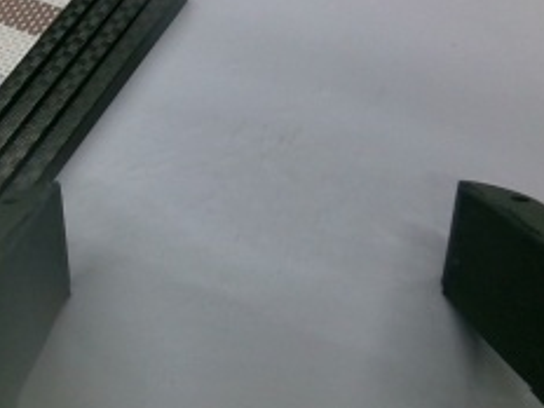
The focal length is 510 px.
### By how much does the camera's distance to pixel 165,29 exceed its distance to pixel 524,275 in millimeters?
around 53 millimeters

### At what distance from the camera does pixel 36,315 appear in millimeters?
around 77 millimeters

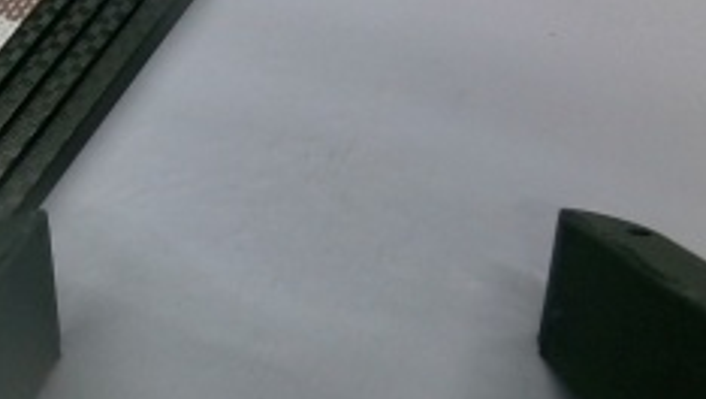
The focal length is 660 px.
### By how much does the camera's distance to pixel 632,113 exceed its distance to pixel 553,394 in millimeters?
around 29 millimeters

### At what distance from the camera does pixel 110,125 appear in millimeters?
around 117 millimeters

